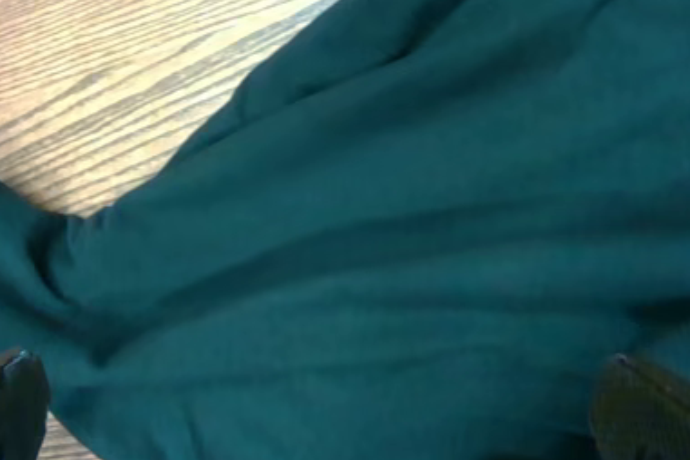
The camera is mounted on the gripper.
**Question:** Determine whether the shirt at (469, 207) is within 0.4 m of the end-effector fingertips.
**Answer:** yes

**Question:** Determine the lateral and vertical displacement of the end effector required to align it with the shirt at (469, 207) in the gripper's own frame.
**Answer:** 0.067 m right and 0.056 m down

